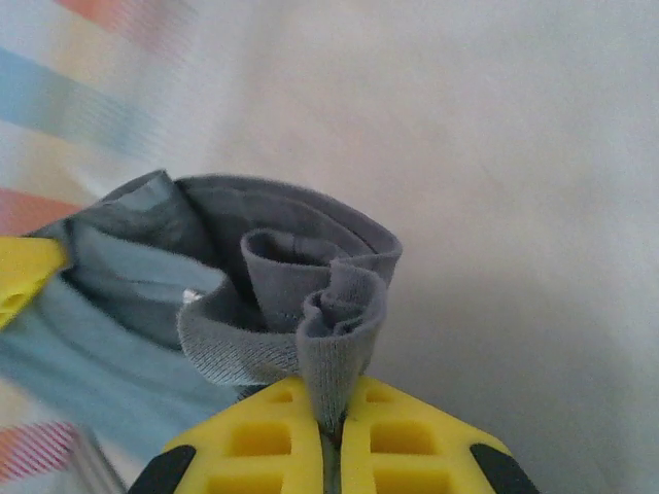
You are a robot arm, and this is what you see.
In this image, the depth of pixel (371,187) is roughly 0.346 metres.
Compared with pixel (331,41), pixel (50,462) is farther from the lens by 0.237 metres.
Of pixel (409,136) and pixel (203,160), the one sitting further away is pixel (203,160).
